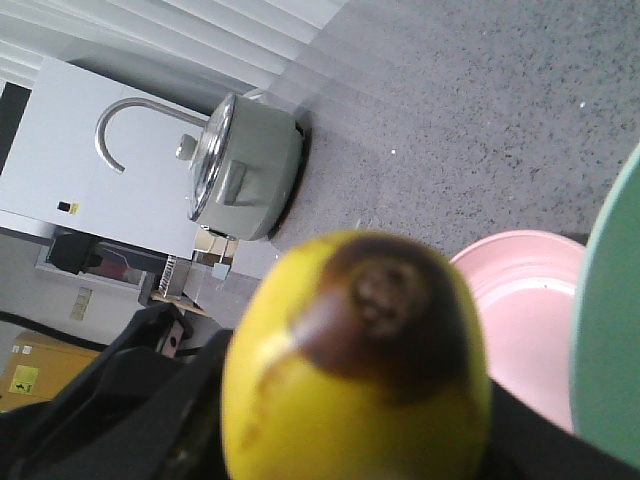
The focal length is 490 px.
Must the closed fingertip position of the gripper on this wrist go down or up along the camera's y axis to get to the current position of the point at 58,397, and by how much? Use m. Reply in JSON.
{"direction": "down", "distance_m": 0.022}

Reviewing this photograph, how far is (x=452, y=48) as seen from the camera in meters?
0.490

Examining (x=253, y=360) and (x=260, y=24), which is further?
(x=260, y=24)

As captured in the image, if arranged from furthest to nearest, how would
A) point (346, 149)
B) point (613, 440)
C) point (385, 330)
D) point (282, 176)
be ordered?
point (282, 176) > point (346, 149) > point (613, 440) > point (385, 330)

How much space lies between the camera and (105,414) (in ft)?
0.514

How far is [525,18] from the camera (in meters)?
0.397

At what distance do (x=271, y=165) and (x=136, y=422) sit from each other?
2.456 feet

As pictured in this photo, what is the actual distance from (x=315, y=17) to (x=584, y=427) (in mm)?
961

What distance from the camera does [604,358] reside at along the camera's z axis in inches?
6.02

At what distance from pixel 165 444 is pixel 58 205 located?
1.918 m

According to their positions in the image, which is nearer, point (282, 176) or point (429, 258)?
point (429, 258)

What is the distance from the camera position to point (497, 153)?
375 millimetres

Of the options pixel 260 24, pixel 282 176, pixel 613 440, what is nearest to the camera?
pixel 613 440

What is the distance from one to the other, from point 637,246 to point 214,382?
0.144 meters

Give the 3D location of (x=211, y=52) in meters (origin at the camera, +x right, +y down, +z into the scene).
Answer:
(-0.292, -0.487, 1.370)

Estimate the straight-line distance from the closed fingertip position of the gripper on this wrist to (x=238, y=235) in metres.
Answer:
0.771

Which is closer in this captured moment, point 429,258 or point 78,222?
point 429,258

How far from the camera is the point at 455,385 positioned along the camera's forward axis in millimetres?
62

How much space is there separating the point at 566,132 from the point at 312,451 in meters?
0.317

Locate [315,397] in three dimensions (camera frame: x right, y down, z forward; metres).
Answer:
(0.000, 0.021, 0.060)

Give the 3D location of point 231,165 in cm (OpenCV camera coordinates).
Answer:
(-13.7, -10.1, 78.9)

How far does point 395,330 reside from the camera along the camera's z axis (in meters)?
0.061

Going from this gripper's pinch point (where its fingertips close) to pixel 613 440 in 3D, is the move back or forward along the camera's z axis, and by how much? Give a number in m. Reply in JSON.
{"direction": "forward", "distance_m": 0.028}

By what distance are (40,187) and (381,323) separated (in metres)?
1.953

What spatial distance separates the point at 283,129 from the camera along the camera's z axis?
0.832 meters

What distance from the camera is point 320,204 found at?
69.6cm

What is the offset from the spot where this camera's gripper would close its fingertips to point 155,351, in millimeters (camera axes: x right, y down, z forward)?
(-60, 11, 58)
